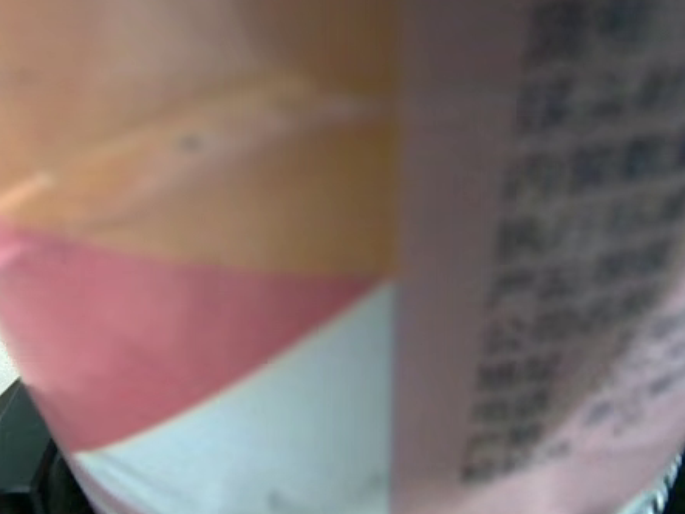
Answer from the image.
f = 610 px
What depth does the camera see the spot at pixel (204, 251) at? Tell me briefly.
Roughly 2 inches.

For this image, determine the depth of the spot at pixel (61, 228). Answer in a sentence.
It's 2 inches away.

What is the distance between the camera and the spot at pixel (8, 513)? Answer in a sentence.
The spot at pixel (8, 513) sits about 2 inches away.

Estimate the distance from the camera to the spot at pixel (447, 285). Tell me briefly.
Depth: 2 inches.

